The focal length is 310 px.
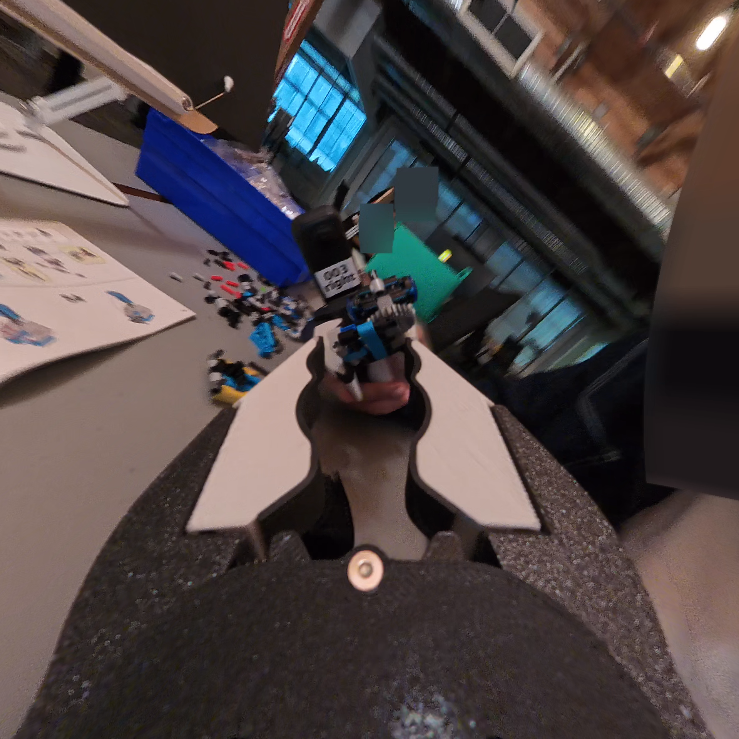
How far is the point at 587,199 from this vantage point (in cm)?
387.6

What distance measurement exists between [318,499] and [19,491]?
0.143 metres

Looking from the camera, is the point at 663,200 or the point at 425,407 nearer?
the point at 425,407

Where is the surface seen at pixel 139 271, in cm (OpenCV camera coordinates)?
(-21.8, -9.3, 29.4)

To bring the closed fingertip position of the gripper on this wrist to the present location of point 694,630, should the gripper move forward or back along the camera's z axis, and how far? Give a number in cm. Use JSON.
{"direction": "forward", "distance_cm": 7.5}

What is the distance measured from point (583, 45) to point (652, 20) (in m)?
0.439

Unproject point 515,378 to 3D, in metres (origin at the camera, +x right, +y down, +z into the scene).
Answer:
(0.224, 0.014, 0.476)

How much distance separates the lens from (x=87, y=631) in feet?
0.156

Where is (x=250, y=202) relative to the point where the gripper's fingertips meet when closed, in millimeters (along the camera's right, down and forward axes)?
(-174, -230, 302)

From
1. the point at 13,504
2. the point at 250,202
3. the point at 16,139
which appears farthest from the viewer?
the point at 250,202

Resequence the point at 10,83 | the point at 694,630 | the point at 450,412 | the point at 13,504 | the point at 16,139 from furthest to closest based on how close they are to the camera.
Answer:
the point at 10,83
the point at 16,139
the point at 694,630
the point at 13,504
the point at 450,412

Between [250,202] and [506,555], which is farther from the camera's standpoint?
[250,202]

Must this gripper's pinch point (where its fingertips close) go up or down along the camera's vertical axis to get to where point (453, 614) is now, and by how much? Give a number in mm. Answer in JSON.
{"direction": "down", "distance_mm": 51}

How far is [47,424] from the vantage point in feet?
0.495

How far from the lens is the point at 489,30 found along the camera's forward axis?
2598 mm

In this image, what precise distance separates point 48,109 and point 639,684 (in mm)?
575

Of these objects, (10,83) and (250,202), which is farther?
(10,83)

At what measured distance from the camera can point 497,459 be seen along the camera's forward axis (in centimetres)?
7.6

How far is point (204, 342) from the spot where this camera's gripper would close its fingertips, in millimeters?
195

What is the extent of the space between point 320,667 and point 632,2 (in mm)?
4168

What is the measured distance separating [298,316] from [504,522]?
0.437 meters

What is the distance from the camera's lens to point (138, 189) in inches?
17.31

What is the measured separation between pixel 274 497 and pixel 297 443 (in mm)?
16

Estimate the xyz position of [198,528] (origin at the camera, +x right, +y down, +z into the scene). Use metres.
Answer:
(-0.034, 0.031, 0.062)

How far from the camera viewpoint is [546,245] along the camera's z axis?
4947 millimetres

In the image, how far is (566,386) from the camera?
15.68 inches

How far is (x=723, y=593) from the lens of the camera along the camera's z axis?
0.744 ft
